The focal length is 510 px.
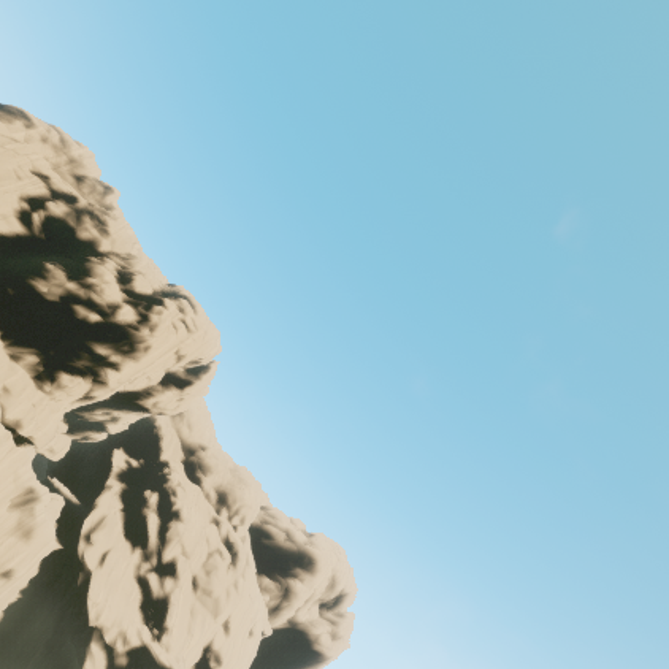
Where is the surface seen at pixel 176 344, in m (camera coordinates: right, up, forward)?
(-15.05, -0.92, 45.80)

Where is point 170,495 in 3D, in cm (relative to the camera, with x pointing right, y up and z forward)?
(-1922, -1824, 5671)

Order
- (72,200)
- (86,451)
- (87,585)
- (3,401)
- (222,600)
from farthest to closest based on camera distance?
(86,451), (222,600), (72,200), (87,585), (3,401)

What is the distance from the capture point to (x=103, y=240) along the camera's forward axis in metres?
47.1

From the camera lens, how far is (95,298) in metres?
40.1

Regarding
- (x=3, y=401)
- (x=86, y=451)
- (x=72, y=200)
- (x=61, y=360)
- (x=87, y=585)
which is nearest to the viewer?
(x=3, y=401)

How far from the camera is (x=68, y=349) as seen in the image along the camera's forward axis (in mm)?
38927

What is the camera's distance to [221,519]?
62903mm

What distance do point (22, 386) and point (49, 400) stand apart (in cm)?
279

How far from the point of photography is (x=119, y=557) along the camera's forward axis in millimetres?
46544

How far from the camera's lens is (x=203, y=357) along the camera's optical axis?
49692 mm

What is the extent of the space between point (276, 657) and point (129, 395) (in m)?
56.6

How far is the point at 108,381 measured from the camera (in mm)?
40698

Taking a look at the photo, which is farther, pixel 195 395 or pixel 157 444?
pixel 157 444

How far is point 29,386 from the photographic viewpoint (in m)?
36.2

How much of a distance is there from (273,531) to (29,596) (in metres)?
42.6

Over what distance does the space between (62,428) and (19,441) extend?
590 inches

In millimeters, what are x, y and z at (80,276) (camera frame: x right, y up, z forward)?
(-21567, 4836, 40281)

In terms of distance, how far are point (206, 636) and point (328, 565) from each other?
33607mm

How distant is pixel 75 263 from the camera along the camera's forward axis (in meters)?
41.5

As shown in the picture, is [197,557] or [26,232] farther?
[197,557]

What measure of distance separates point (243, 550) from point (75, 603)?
22096mm

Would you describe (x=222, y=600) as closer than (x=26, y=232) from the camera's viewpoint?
No
